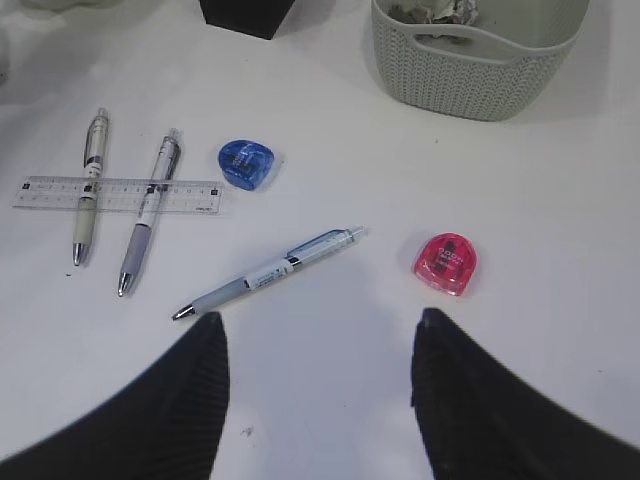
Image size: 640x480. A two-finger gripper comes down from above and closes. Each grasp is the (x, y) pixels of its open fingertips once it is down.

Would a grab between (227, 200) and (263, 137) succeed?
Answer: Yes

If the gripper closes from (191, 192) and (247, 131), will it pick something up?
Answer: No

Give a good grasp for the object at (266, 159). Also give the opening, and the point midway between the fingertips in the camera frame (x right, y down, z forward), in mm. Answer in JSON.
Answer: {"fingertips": [[209, 178], [286, 154]], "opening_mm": 65, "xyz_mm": [-59, -45, 398]}

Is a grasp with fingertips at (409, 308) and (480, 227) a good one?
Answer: Yes

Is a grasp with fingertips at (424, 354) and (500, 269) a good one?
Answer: No

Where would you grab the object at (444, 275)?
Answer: [[408, 246], [485, 284]]

